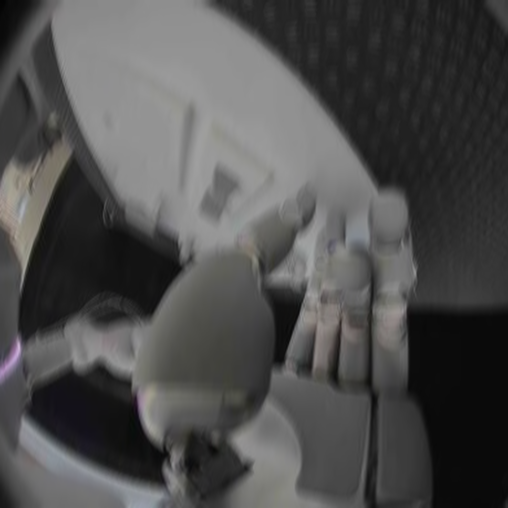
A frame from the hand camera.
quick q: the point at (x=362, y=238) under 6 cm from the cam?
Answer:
No.
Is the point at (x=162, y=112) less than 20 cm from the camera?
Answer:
Yes.
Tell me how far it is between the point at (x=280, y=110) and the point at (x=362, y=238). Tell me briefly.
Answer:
Roughly 11 cm in a straight line.
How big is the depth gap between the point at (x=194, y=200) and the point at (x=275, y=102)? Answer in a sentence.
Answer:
I'd say 11 cm.
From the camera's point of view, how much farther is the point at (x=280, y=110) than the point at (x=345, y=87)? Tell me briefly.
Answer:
Roughly 2 cm.
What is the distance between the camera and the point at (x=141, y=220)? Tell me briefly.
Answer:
Somewhere near 28 cm.
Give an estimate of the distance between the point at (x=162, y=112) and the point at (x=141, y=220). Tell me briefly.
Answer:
~22 cm
